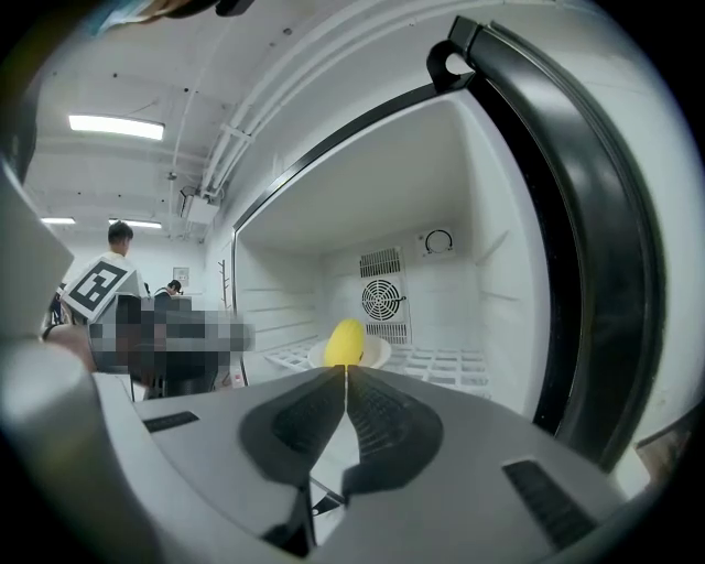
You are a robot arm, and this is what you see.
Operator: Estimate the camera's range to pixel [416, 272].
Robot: ~11.3 in.
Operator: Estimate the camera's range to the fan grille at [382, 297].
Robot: ~12.4 in.
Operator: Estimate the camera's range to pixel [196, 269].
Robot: ~129.9 in.
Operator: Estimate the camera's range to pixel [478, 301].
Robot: ~8.5 in.
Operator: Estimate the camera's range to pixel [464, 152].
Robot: ~4.1 in.
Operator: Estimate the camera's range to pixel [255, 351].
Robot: ~11.1 in.
